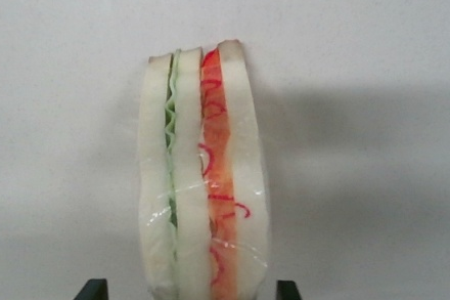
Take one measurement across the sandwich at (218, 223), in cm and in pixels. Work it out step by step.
Physical size: about 4.9 cm
Opposite edges: (139, 227), (268, 221)
Size in pixels = sqrt((268 - 139)^2 + (227 - 221)^2) = 129 px
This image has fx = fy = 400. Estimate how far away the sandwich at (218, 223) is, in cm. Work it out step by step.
Distance from the camera = focal length * physical size / size in pixels = 400 * 4.9 / 129 = 15.2 cm
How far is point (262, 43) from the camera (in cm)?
19.1
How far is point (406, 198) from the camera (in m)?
0.213
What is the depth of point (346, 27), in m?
0.187
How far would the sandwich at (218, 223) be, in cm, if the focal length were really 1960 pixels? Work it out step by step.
Distance from the camera = focal length * physical size / size in pixels = 1960 * 4.9 / 129 = 74.4 cm
